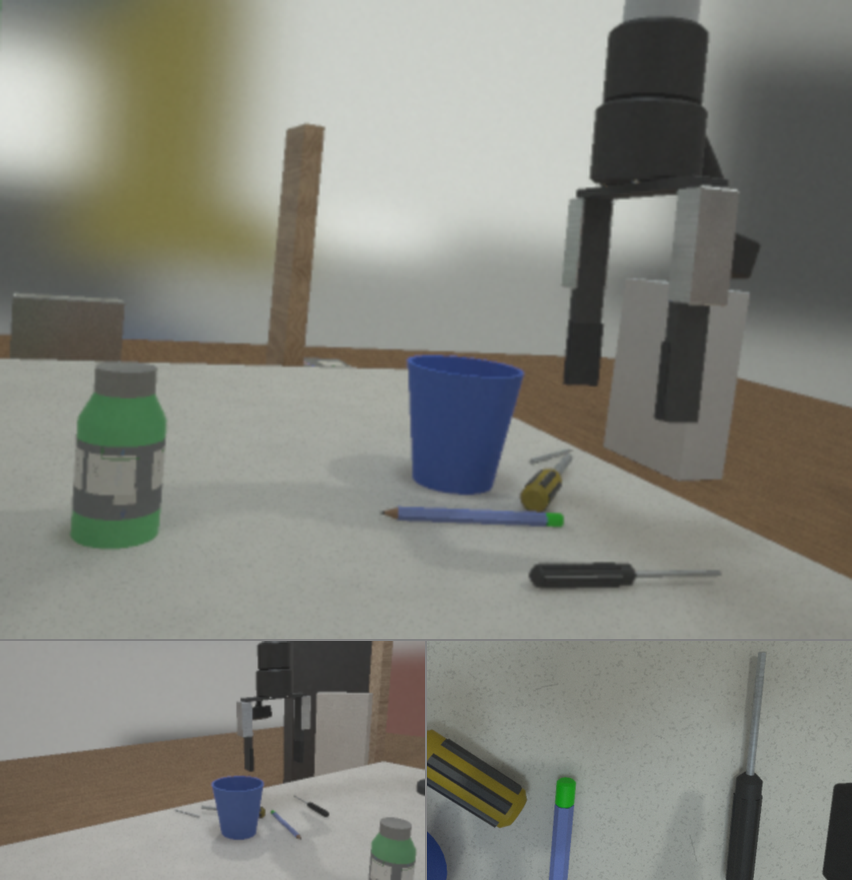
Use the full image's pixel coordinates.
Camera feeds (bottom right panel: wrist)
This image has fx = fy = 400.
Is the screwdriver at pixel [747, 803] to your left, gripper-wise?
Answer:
No
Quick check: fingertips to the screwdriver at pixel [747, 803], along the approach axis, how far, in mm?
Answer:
76mm
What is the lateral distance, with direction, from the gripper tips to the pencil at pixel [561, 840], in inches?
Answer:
0.9in left
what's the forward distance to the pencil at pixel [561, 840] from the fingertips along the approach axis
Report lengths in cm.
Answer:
7.6cm
